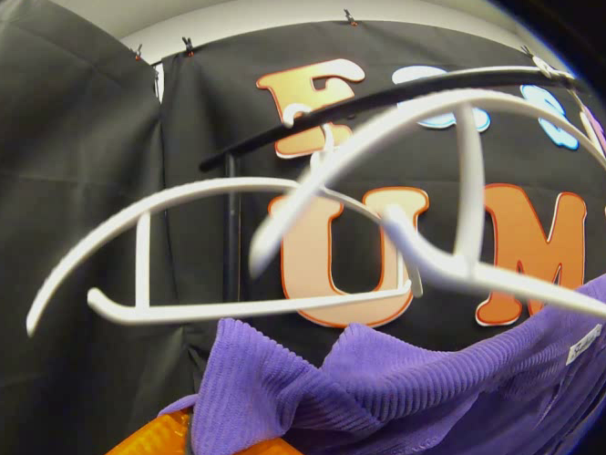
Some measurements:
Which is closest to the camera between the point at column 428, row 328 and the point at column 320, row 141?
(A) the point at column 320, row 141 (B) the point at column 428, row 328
B

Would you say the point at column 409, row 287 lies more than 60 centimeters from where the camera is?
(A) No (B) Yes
A

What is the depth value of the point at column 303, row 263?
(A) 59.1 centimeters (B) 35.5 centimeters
A

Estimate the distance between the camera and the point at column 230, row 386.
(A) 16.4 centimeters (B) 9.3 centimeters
B

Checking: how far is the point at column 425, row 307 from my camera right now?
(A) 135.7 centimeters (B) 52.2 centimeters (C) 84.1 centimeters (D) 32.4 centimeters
B

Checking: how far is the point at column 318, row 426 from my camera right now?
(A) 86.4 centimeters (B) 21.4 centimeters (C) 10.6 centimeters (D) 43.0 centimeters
C

